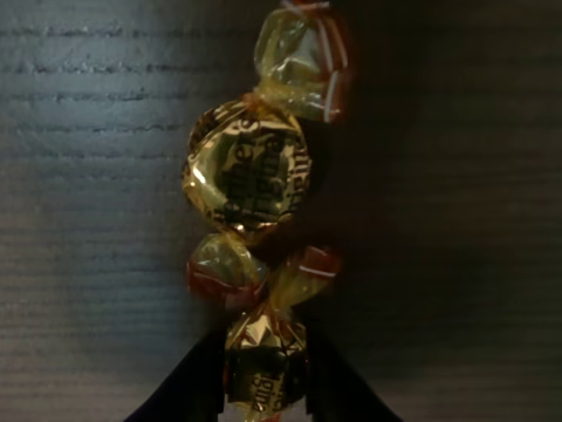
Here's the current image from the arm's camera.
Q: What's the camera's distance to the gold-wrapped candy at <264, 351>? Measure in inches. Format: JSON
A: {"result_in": 3.0}
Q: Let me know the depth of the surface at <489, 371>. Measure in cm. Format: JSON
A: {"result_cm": 10.3}
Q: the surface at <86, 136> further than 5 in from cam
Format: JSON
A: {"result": false}
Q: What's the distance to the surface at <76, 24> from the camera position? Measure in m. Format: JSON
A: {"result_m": 0.066}
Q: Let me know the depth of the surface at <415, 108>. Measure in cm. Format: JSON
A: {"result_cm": 7.6}
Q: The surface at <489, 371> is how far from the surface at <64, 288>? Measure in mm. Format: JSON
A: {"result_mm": 109}
